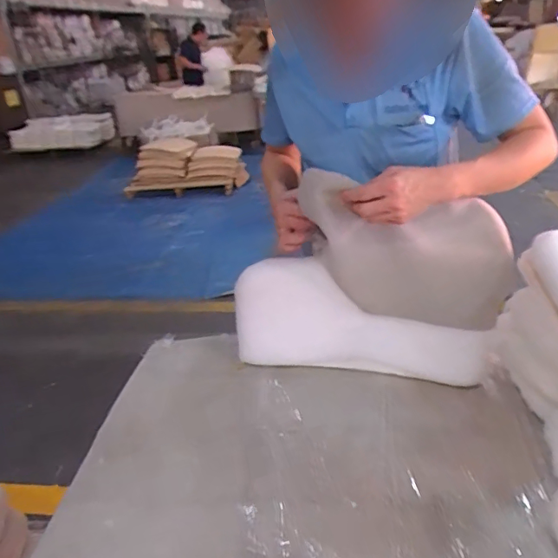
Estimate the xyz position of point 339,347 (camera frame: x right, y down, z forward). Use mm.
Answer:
(117, 133, 952)

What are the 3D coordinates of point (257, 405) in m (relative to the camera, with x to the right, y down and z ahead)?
(-0.039, 0.229, 0.894)

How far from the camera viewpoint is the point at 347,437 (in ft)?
2.666

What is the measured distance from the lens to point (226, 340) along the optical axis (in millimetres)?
1085

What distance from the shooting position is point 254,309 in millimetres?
958

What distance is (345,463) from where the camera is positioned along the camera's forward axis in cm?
76.7

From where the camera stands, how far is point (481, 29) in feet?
2.546

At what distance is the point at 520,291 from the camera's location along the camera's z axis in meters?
0.856

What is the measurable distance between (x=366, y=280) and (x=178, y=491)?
1.534 ft

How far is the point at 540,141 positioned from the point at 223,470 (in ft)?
2.479

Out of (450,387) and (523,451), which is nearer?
(523,451)

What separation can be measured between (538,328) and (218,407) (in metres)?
0.554

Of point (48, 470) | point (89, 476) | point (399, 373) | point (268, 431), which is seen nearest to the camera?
point (89, 476)

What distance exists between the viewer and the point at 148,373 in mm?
1004

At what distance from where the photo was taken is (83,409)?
2032 millimetres

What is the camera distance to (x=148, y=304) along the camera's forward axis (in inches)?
110.08

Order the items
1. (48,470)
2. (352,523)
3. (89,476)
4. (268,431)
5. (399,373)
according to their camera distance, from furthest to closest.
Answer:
(48,470), (399,373), (268,431), (89,476), (352,523)

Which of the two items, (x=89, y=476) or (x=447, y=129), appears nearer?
(x=89, y=476)

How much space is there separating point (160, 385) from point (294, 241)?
0.383 m

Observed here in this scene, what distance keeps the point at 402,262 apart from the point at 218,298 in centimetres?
202.6

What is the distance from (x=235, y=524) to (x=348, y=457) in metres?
0.203

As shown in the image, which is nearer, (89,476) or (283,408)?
(89,476)

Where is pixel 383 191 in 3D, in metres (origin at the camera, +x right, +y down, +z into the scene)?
(0.160, -0.134, 0.754)
